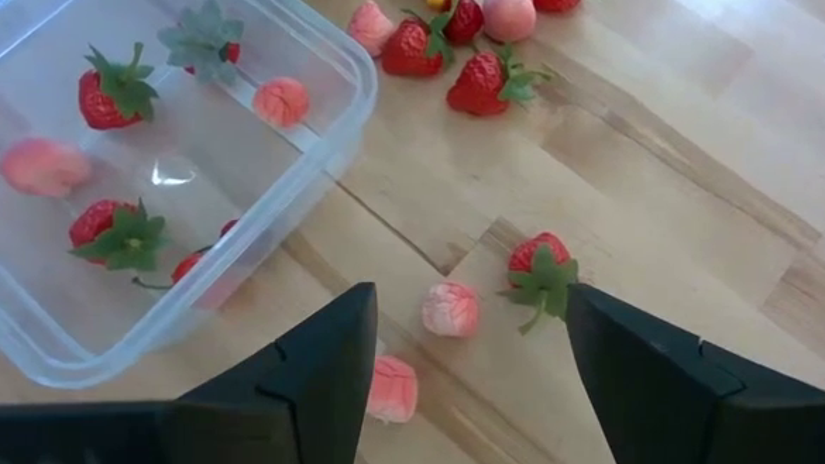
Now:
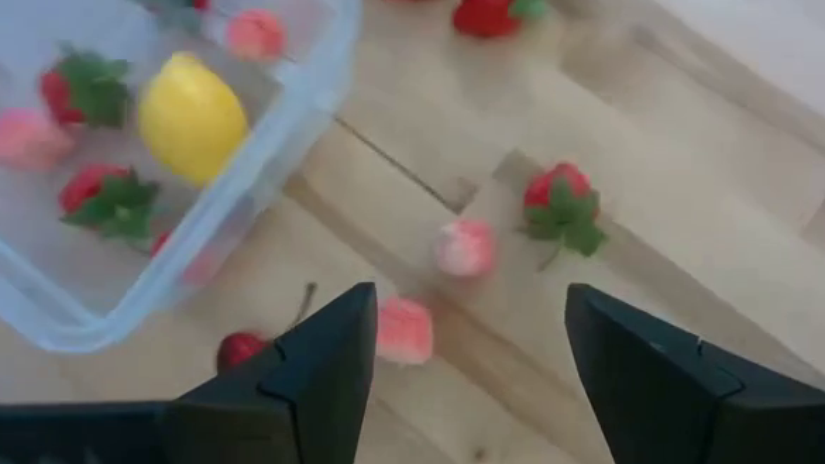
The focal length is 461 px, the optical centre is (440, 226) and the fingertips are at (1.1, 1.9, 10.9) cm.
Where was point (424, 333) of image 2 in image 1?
[409, 390]
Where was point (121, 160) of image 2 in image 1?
[134, 199]
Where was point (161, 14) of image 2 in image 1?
[195, 73]
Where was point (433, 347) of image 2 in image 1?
[416, 405]
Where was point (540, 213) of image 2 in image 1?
[523, 278]
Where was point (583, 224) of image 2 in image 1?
[563, 290]
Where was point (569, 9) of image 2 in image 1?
[552, 95]
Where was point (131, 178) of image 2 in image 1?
[141, 213]
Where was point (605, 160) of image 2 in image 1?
[583, 232]
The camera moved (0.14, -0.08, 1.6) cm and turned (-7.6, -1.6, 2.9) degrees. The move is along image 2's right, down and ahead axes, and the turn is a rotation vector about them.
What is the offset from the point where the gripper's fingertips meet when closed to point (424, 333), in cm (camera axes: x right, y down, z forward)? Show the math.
In image 1: (409, 390)
Lens distortion: small, but the shift is too small to rely on once the turn is undone
Depth by eye ≈ 19.1 cm
Right of the camera = (x - centre x) * depth / focal length = (424 - 440) * 19.1 / 461 = -0.7 cm
Down from the camera = (y - centre y) * depth / focal length = (333 - 226) * 19.1 / 461 = 4.4 cm
From the fingertips = (right, down, depth) - fingertips = (-0.7, 4.4, 19.1) - (1.1, 1.9, 10.9) = (-1.8, 2.5, 8.2) cm
Between the fingers? no
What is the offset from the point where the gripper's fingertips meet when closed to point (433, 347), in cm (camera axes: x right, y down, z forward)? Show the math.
In image 1: (416, 405)
Lens distortion: small
Corrected for the turn = (416, 405) rotated by (7.6, 1.6, -2.9) degrees = (437, 338)
Disparity in y = 338 - 347 = -9 px, too small to triangulate
Depth by eye ≈ 21.0 cm
Right of the camera = (x - centre x) * depth / focal length = (433 - 440) * 21.0 / 461 = -0.3 cm
Down from the camera = (y - centre y) * depth / focal length = (347 - 226) * 21.0 / 461 = 5.5 cm
From the fingertips = (right, down, depth) - fingertips = (-0.3, 5.5, 21.0) - (1.1, 1.9, 10.9) = (-1.4, 3.6, 10.1) cm
Between the fingers? no
